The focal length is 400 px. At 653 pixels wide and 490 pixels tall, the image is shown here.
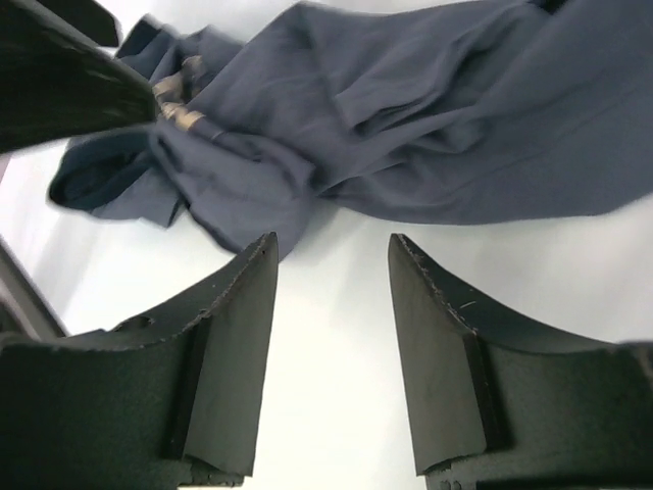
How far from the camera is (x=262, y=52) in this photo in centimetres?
25.3

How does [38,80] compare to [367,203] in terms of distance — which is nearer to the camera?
[38,80]

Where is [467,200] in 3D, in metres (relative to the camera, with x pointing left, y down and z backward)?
(-0.075, -0.029, -0.229)

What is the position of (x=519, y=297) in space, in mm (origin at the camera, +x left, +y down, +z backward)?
(-106, 29, -229)

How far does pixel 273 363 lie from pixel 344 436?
0.257 ft

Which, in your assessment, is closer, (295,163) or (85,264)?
(295,163)

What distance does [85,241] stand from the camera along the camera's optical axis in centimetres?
48.5

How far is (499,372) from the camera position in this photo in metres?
0.061

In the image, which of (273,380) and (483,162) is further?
(273,380)

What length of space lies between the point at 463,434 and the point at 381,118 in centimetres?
17.6

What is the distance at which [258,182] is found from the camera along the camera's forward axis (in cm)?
24.4

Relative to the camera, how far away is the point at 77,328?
1.471ft

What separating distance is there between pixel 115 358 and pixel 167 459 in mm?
25

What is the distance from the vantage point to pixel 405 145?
0.220m

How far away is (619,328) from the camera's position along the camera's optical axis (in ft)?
0.665

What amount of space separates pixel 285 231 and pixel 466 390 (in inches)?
7.61

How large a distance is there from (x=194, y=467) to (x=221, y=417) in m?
0.012

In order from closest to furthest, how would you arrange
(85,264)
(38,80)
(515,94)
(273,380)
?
(38,80) < (515,94) < (273,380) < (85,264)

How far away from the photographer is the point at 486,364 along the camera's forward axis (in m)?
0.066

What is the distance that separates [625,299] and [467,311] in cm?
17.3

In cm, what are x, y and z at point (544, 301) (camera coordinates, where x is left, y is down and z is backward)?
(-11.7, 3.0, -22.3)

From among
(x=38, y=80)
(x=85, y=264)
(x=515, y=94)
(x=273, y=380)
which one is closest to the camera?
(x=38, y=80)

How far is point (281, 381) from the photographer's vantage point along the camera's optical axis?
0.962 ft
